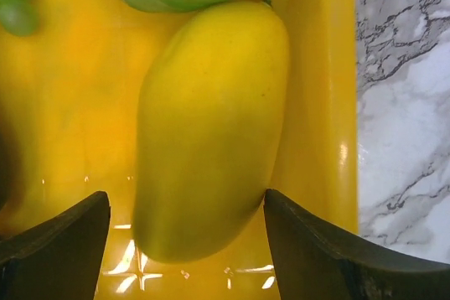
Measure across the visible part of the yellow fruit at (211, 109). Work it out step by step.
True size ≈ 9.7 cm
Opposite edges: (197, 259), (221, 5)
Apparent size = √((221 - 197)² + (259 - 5)²) = 255 px
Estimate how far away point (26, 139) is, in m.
0.18
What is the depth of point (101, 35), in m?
0.18
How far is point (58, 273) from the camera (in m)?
0.09
